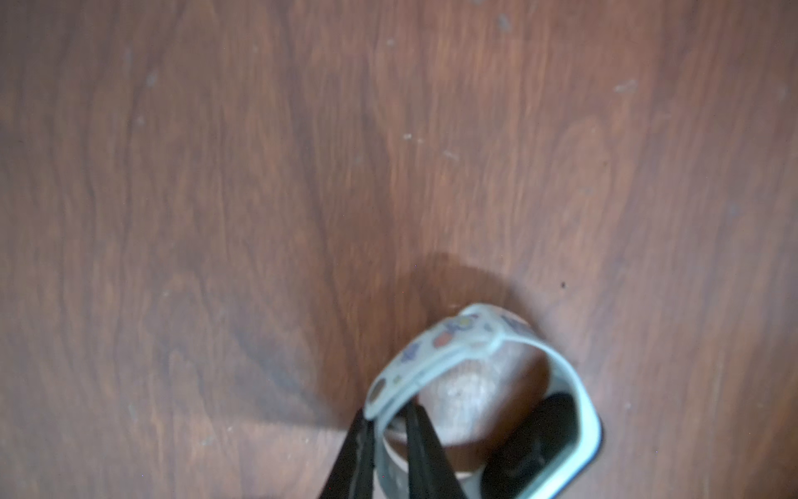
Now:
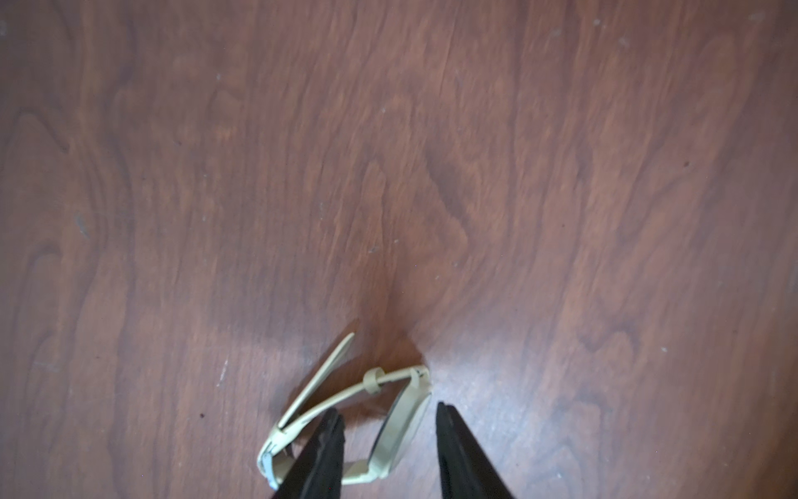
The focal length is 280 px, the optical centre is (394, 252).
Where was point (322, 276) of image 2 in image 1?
[161, 478]
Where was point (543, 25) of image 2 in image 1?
[343, 162]
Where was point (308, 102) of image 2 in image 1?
[81, 301]
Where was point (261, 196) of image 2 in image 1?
[65, 408]
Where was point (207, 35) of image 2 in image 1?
out of view
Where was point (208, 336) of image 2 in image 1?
out of view
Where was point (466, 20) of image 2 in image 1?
[243, 173]
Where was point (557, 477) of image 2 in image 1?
out of view
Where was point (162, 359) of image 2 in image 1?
out of view
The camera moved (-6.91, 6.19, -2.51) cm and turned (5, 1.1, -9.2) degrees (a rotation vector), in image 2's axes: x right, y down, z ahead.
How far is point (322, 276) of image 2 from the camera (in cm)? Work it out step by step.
In image 1: (161, 478)
Lens distortion: small, but non-square pixels can throw off triangulation
Estimated depth ≈ 11.9 cm
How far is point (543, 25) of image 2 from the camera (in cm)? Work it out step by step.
In image 1: (343, 162)
Lens distortion: small, but non-square pixels can throw off triangulation
Estimated depth ≈ 10.6 cm
